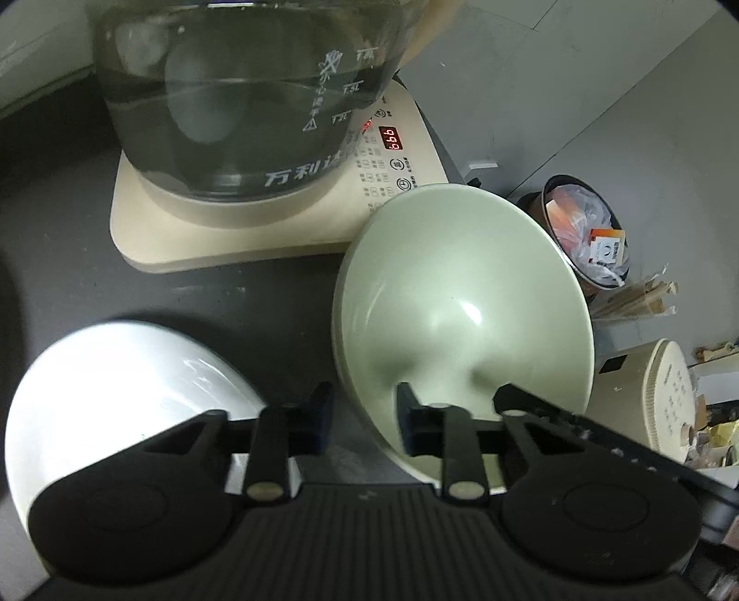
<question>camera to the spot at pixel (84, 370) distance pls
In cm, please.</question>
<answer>12.9 cm.</answer>
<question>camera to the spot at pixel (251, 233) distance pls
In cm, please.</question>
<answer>17.4 cm.</answer>
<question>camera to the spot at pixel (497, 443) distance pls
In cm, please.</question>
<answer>8.9 cm.</answer>
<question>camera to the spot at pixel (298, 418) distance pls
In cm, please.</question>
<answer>9.7 cm.</answer>
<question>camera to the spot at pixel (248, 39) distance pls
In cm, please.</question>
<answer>7.3 cm.</answer>
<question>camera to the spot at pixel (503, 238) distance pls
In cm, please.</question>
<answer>18.2 cm.</answer>
